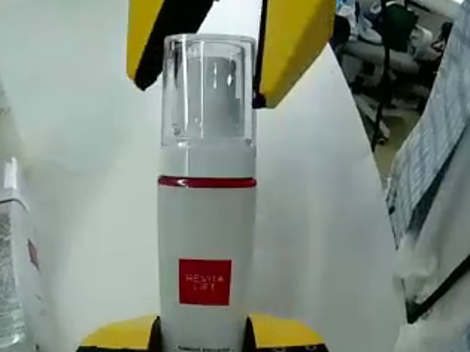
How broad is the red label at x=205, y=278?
About 15 mm.
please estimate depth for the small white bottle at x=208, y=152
Close to 83 mm.
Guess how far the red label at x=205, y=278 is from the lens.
86 mm.
